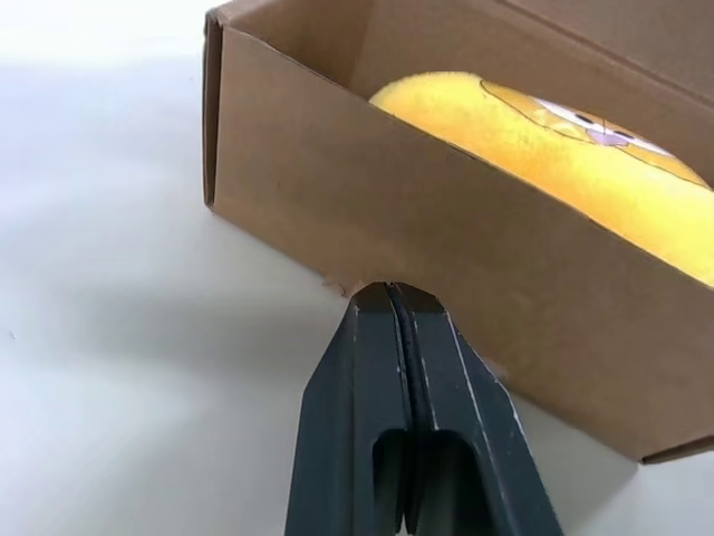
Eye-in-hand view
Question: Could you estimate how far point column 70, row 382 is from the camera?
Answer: Approx. 9.0 cm

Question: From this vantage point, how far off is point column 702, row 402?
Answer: Approx. 8.7 cm

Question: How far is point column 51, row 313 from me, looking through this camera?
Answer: Approx. 9.7 cm

